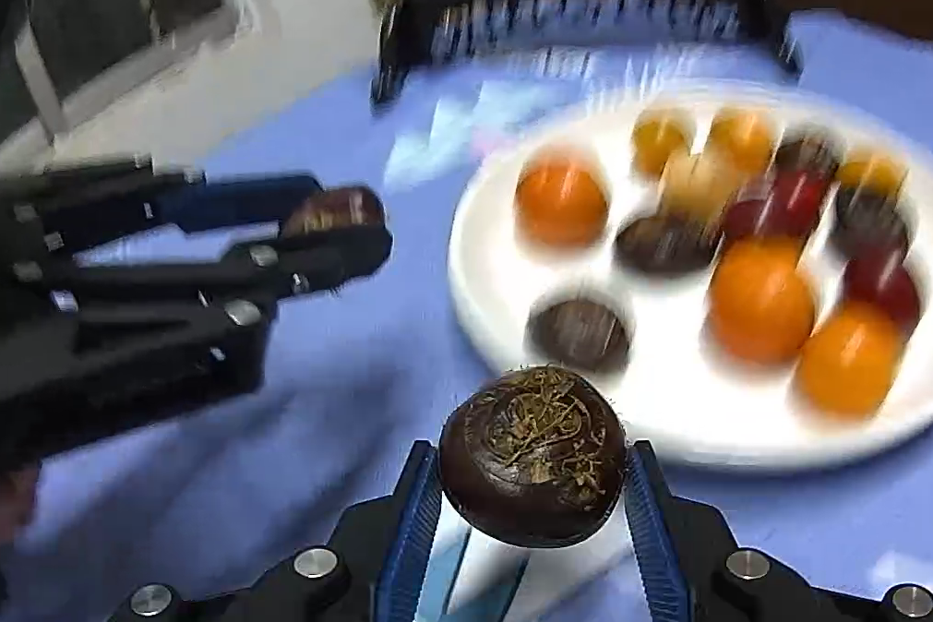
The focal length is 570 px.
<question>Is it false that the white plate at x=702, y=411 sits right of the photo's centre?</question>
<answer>no</answer>
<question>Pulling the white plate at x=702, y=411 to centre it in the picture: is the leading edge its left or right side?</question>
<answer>left</answer>
